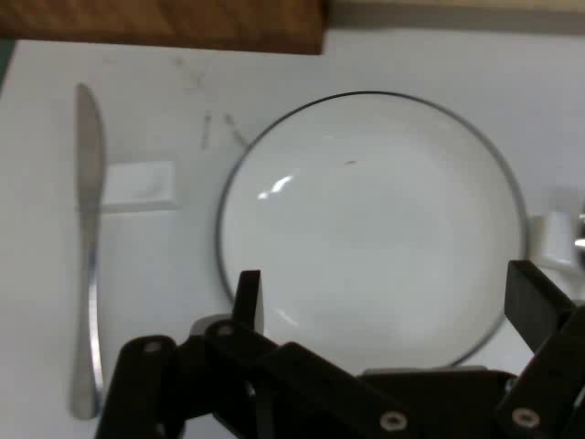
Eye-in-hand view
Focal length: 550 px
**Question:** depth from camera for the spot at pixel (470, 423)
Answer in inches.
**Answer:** 3.9 in.

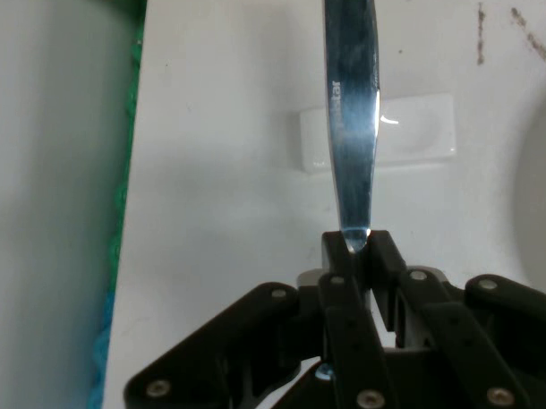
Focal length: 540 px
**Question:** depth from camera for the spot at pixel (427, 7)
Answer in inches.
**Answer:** 10.8 in.

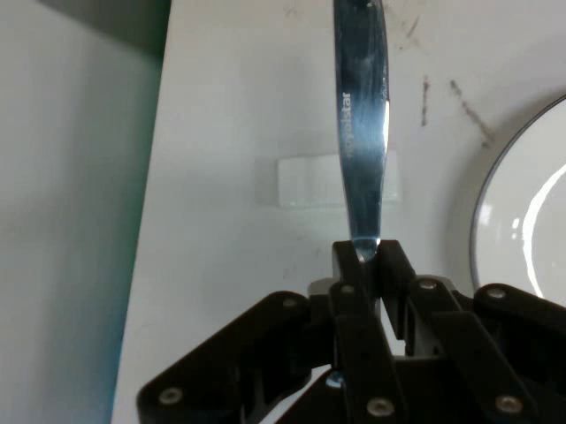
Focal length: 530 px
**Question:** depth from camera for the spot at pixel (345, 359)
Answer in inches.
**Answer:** 4.2 in.

